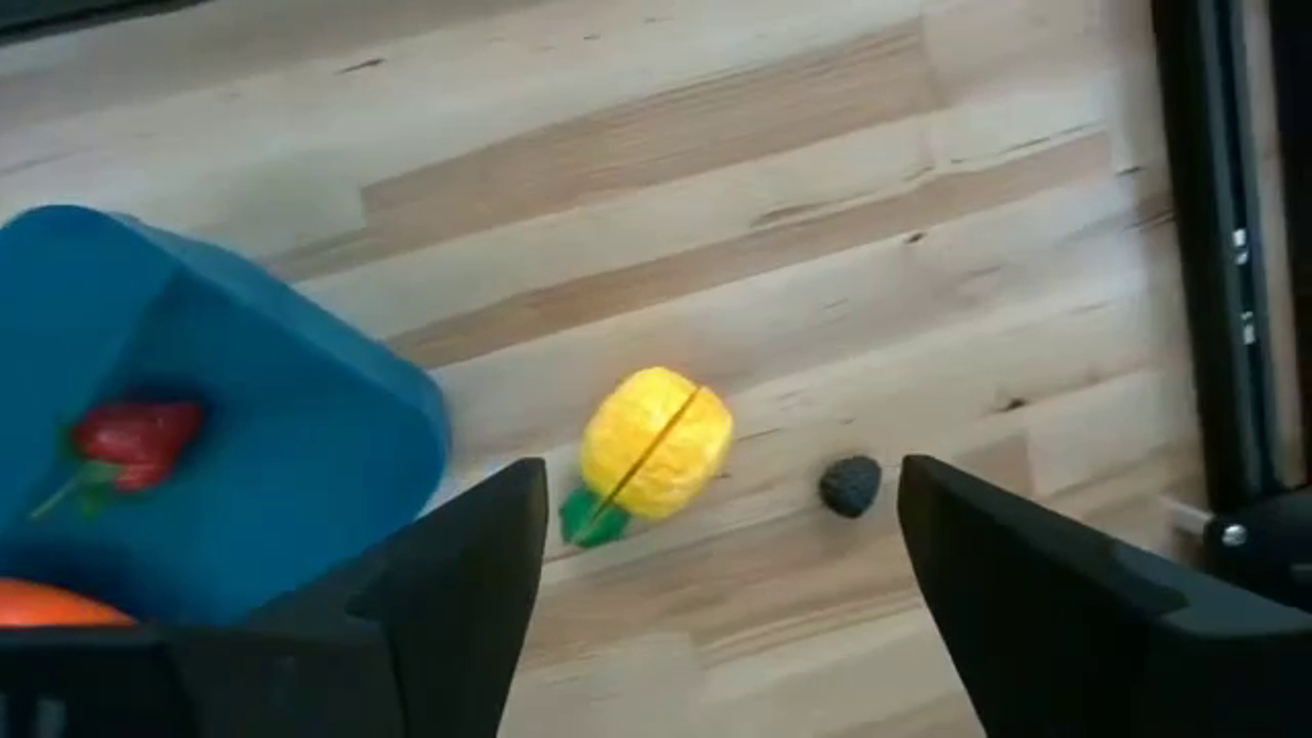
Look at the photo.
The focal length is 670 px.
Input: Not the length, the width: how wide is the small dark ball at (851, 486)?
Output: About 26 mm across.
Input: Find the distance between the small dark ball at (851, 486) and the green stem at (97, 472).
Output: They're about 264 mm apart.
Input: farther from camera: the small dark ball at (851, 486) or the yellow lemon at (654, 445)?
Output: I'd go with the small dark ball.
